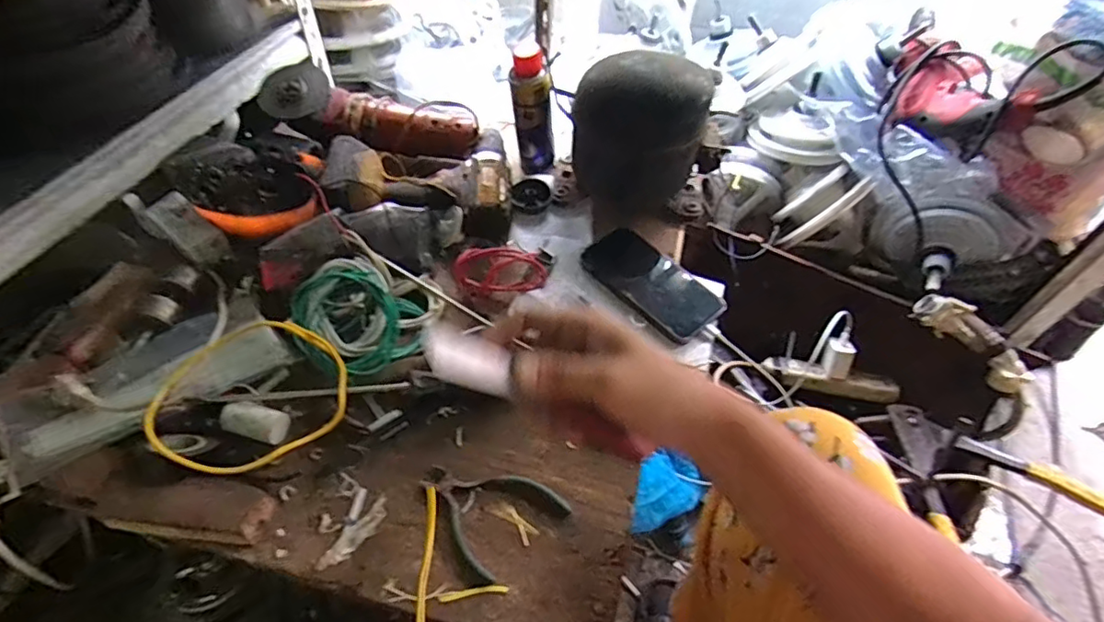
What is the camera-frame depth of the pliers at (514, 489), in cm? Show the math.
Opposite edges: (424, 482), (572, 513)
Real span across the view ≈ 13.3 cm
Apparent span = √((572 - 424)² + (513 - 482)²) = 151 px
Focal length ≈ 570 px
Depth = focal length · real span / apparent span = 570 · 13.3 / 151 = 50.2 cm
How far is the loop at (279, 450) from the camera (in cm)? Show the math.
Opposite edges: (150, 449), (339, 352)
Real span across the view ≈ 19.1 cm
Apparent span = √((339 - 150)² + (449 - 352)²) = 212 px
Depth = focal length · real span / apparent span = 570 · 19.1 / 212 = 51.4 cm
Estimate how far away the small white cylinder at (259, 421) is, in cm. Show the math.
Opposite edges: (220, 411), (288, 432)
Real span across the view ≈ 6.6 cm
Apparent span = √((288 - 220)² + (432 - 411)²) = 71 px
Depth = focal length · real span / apparent span = 570 · 6.6 / 71 = 53.0 cm
